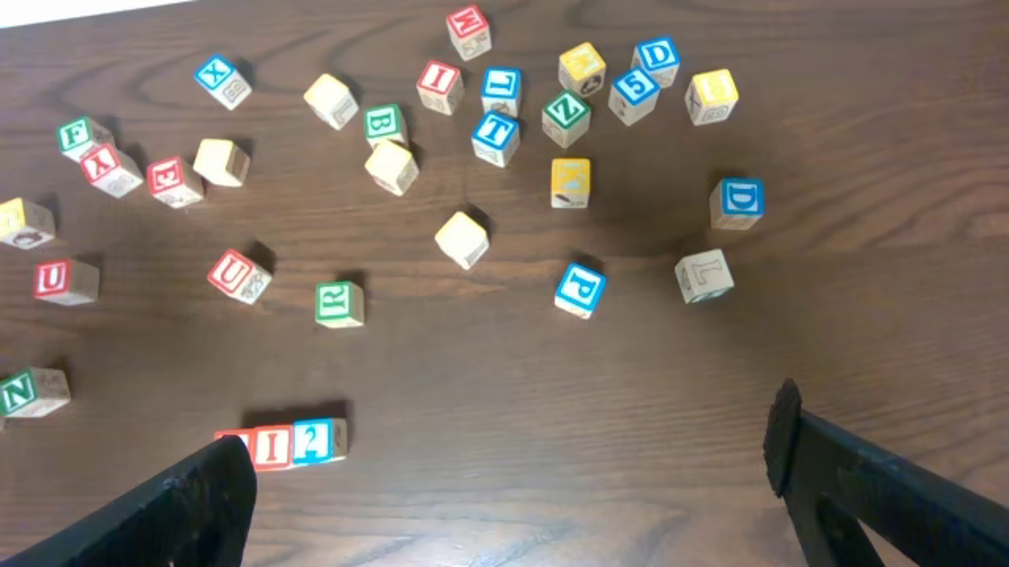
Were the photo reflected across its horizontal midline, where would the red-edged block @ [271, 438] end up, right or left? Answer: left
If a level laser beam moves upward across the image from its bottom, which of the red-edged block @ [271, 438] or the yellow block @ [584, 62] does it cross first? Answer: the red-edged block
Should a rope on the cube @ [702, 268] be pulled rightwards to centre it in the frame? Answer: no
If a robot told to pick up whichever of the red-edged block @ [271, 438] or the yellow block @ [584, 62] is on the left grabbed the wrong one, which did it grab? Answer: the yellow block
